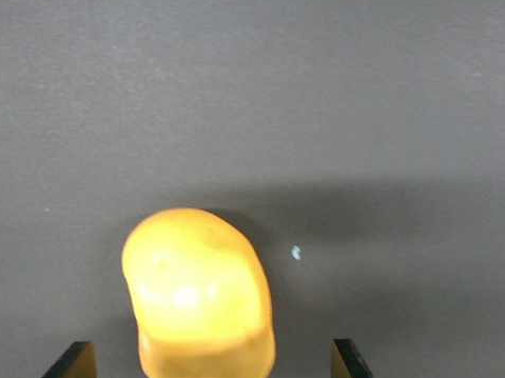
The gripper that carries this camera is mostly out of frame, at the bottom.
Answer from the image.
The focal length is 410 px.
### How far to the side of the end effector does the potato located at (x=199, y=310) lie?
0.5 centimetres to the left

